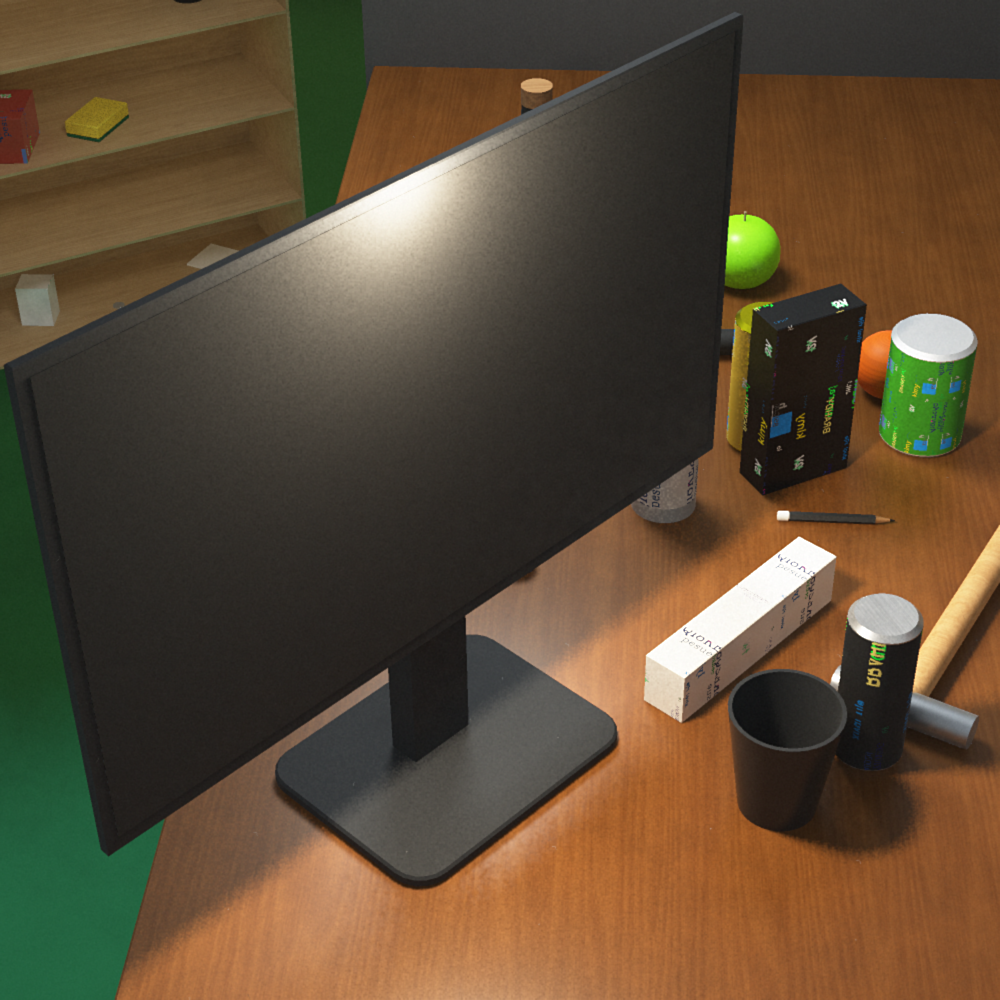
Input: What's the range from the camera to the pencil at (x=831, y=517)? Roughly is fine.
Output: 5 feet
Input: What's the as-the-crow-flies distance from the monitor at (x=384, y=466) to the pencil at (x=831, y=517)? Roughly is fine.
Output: 2 feet
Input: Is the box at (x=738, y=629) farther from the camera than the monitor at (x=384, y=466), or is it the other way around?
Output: The box
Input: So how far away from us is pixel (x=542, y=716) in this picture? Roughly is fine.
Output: 5 feet
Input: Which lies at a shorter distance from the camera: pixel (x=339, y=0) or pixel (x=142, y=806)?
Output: Pixel (x=142, y=806)
